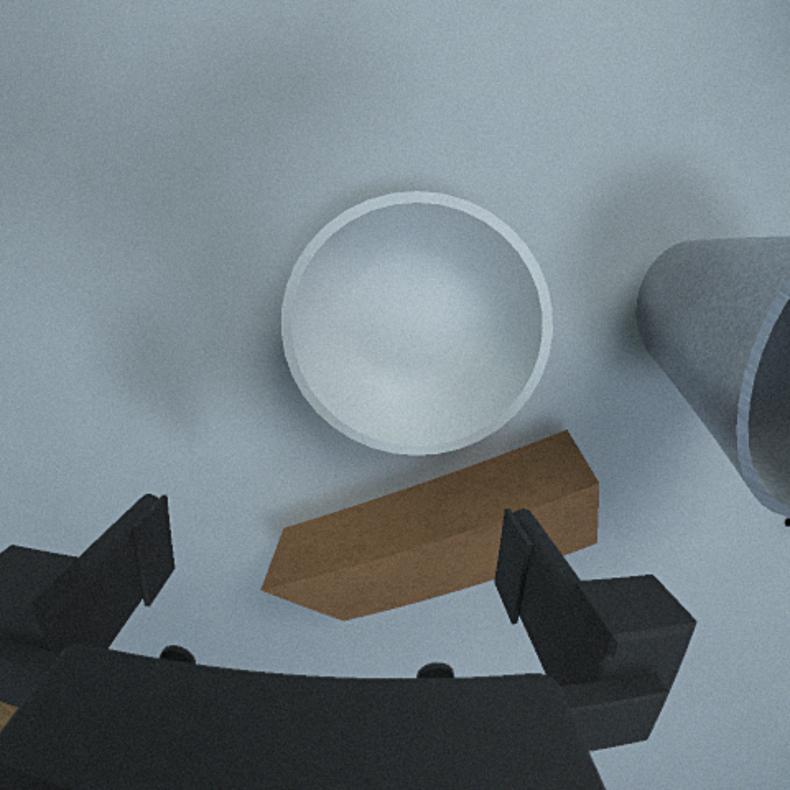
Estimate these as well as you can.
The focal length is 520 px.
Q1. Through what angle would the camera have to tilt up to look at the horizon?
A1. 69 deg

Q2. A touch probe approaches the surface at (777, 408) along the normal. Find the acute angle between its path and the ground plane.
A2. 8 deg

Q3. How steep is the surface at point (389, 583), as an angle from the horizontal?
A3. 33 deg

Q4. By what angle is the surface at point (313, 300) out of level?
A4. 56 deg

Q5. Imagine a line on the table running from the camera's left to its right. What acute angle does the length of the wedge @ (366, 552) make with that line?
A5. 23 deg

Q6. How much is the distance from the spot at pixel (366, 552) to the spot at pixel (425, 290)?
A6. 3 in

